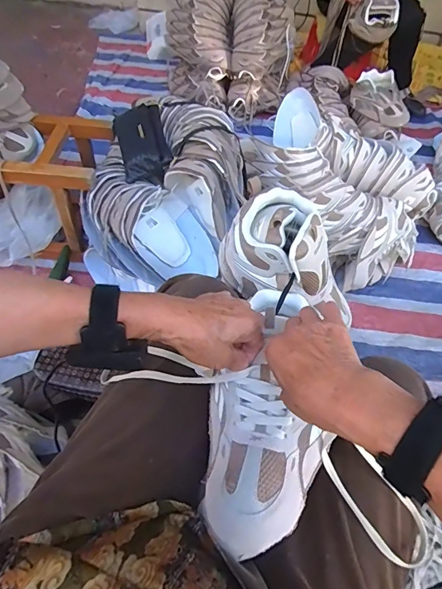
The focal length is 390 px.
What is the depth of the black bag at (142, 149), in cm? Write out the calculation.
Edges: (133, 106), (154, 184)
Actual size ≈ 19.6 cm
Apparent size = √((154 - 133)² + (184 - 106)²) = 81 px
Depth = focal length × actual size / apparent size = 390 × 19.6 / 81 = 94.4 cm
